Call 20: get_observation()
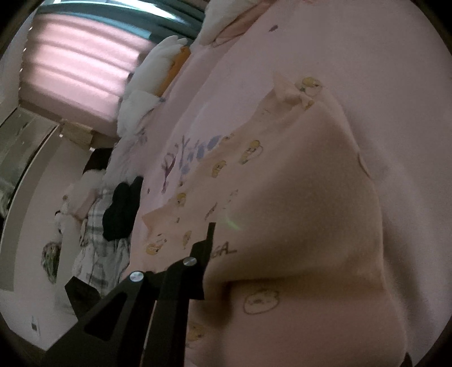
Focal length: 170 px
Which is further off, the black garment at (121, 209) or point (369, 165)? the black garment at (121, 209)
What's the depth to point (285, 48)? 173 mm
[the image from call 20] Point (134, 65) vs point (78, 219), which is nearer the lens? point (78, 219)
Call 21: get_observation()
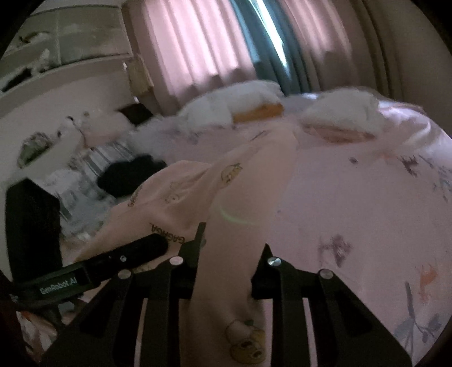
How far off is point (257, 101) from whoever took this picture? 698 mm
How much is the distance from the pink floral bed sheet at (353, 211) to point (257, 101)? 630 mm
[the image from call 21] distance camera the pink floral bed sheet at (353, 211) 232 mm
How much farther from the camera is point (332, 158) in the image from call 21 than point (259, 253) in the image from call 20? 314 mm
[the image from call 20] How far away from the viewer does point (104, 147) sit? 1371 mm
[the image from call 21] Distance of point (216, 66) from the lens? 1141 mm
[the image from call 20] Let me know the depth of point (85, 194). 836 mm
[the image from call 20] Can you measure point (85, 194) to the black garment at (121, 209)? 496 mm
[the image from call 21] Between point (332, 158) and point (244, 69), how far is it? 1066 mm
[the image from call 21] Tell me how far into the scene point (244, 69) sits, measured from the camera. 1083 mm
